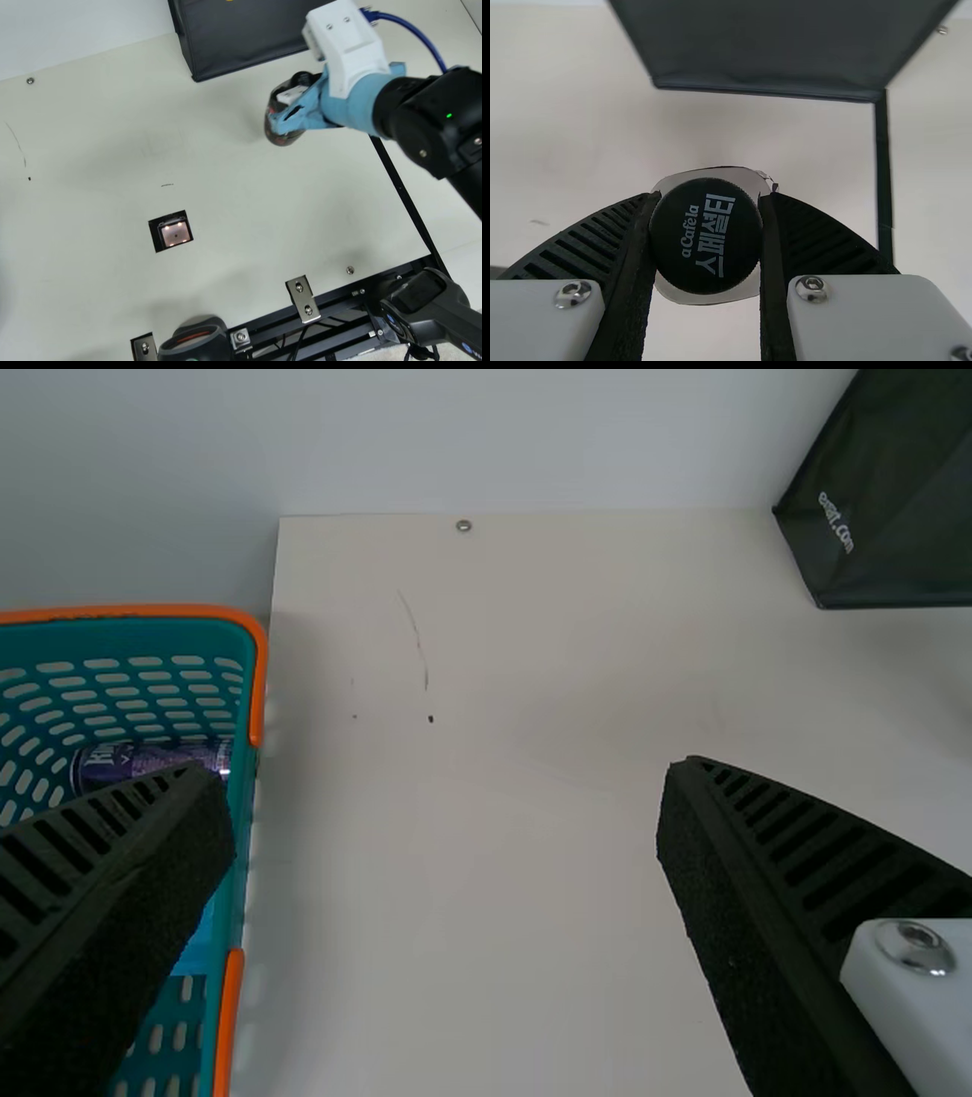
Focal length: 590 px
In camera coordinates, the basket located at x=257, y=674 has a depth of 390 mm.
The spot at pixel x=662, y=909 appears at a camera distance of 397 mm.
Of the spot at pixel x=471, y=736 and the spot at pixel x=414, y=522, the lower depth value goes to the spot at pixel x=471, y=736.
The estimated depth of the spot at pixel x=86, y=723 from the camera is 518 mm.
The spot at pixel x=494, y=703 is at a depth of 465 mm.
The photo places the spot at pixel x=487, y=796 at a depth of 428 mm.
